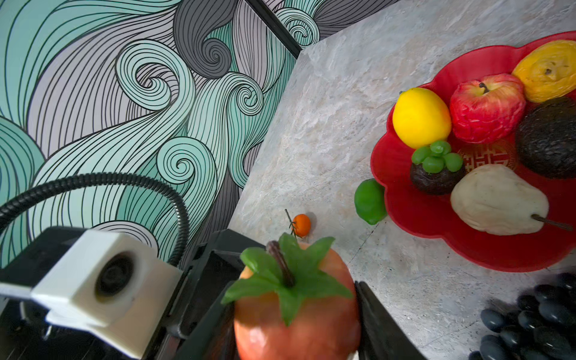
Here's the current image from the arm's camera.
<question>I'm trying to figure out if the point at (417,290) or the point at (471,253) is closer to the camera. Which?
1) the point at (417,290) 2) the point at (471,253)</question>
<answer>2)</answer>
<question>Between the point at (534,208) and the point at (517,133), how far is it?
1) 0.042 m 2) 0.144 m 3) 0.096 m 4) 0.063 m</question>
<answer>3)</answer>
<question>Checking: how far is the point at (517,133) from my camera right now?
1) 0.393 m 2) 0.214 m</question>
<answer>2)</answer>
<question>How far is the point at (298,254) from me, looking through this camera?
1) 0.177 m 2) 0.088 m</question>
<answer>2)</answer>
<question>For the point at (297,166) and the point at (398,88), whose distance to the camera is larger?
1) the point at (398,88) 2) the point at (297,166)</question>
<answer>2)</answer>
<question>So how far away from us is the point at (534,208) in this picture?
1) 0.262 m 2) 0.162 m</question>
<answer>2)</answer>
